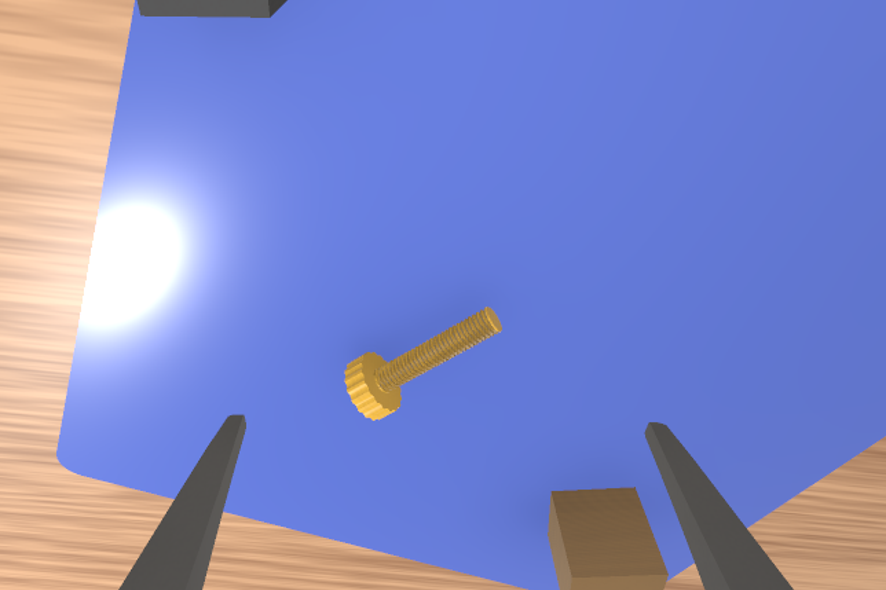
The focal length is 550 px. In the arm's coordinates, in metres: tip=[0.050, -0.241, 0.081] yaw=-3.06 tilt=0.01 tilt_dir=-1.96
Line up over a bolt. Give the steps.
Bolt: pixel (381, 380)
Spot straight below the gripper: (436, 314)
Gap right in the picture: about -0.016 m
Gap up in the picture: about -0.015 m
Picture right, in the arm's axes = (cos(yaw), sin(yaw)) = (cos(-3.06), sin(-3.06)) = (-0.997, -0.082)
Picture up, in the arm's axes = (-sin(yaw), cos(yaw)) = (0.082, -0.997)
Move = gap right * picture right + gap up * picture up = -0.016 * (-0.997, -0.082) + (-0.015) * (0.082, -0.997) = (0.015, 0.016) m
Target = tip + move = (0.050, -0.241) + (0.015, 0.016) = (0.065, -0.225) m
Length of the move = sqrt(0.015^2 + 0.016^2) = 0.022 m
Lined up already (within 0.02 m)? 0.022 >= 0.02, so no
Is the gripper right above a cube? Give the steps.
Cube: pixel (604, 553)
Spot straight below the gripper: (436, 314)
Gap right in the picture: about 0.060 m
Gap up in the picture: about -0.086 m
Picture right, in the arm's axes = (cos(yaw), sin(yaw)) = (cos(-3.06), sin(-3.06)) = (-0.997, -0.082)
Picture up, in the arm's axes = (-sin(yaw), cos(yaw)) = (0.082, -0.997)
Move = gap right * picture right + gap up * picture up = 0.060 * (-0.997, -0.082) + (-0.086) * (0.082, -0.997) = (-0.067, 0.081) m
Target = tip + move = (0.050, -0.241) + (-0.067, 0.081) = (-0.017, -0.160) m
Length of the move = sqrt((-0.067)^2 + 0.081^2) = 0.105 m
Lined up (within 0.02 m)? 0.105 >= 0.02, so no
